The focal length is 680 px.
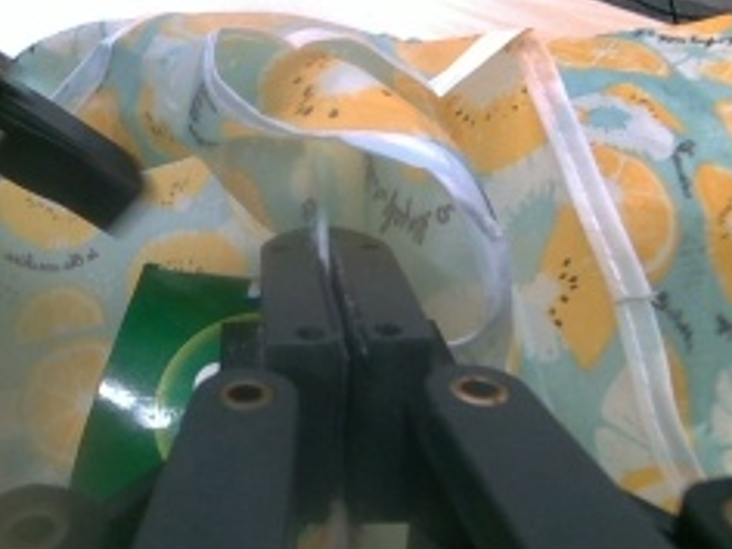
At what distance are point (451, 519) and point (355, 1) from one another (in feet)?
1.269

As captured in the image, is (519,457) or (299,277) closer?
(519,457)

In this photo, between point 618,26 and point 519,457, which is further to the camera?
point 618,26

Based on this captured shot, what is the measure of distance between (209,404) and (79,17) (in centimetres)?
39.6

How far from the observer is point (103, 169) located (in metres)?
0.153

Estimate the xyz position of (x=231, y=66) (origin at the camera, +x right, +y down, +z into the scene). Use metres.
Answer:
(-0.031, -0.047, 0.148)

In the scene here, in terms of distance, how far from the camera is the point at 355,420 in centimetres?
8.1

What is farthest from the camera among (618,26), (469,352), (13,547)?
(618,26)

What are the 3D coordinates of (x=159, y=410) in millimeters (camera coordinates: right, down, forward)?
(-52, 34, 164)

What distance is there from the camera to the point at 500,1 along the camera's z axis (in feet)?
1.350

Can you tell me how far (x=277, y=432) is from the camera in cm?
6.5

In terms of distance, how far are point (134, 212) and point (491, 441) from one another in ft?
0.425

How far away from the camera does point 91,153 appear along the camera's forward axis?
0.150 m

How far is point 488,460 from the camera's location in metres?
0.064

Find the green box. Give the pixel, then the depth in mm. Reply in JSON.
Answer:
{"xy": [153, 370], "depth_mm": 170}

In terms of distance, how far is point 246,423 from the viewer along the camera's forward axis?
66mm

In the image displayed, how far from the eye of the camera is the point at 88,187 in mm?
155

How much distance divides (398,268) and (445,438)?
33mm
